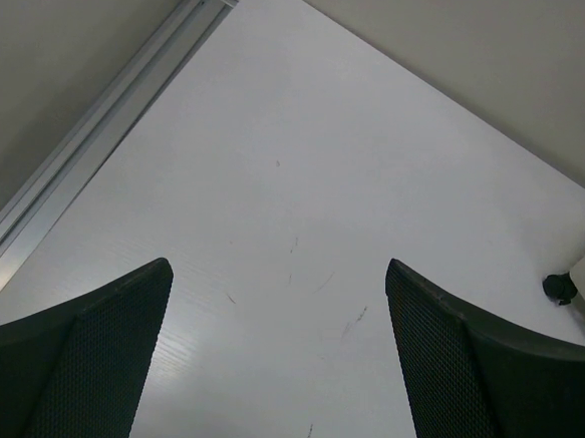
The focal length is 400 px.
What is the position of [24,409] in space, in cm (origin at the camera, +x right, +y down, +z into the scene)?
(-4.8, 3.4, 6.9)

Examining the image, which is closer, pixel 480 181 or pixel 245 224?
pixel 245 224

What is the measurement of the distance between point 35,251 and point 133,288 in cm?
29.5

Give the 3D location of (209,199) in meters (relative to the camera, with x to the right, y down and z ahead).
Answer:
(-0.089, -0.020, 0.421)

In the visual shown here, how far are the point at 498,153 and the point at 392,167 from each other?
213 millimetres

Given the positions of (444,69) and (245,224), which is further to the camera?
(444,69)

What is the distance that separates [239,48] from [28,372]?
0.509 m

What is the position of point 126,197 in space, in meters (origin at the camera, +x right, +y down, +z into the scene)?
(-0.165, -0.021, 0.391)

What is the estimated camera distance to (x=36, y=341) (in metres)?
0.073

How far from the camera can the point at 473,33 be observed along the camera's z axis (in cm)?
54.0

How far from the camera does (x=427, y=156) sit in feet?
1.837

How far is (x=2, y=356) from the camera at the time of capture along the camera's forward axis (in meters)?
0.064

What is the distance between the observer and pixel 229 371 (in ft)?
1.196

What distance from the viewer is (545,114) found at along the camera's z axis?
597mm

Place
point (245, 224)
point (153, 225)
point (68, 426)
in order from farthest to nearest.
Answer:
point (245, 224)
point (153, 225)
point (68, 426)

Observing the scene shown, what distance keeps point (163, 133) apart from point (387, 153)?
0.953 feet

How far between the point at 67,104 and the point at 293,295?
12.09 inches

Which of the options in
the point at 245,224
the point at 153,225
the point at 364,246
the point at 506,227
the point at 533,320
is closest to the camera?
the point at 153,225

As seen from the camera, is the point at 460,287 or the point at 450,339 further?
the point at 460,287

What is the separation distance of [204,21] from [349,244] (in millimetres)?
357

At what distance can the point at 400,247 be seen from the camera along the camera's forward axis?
485 millimetres

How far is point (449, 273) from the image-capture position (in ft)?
1.631

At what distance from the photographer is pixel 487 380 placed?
7.1cm
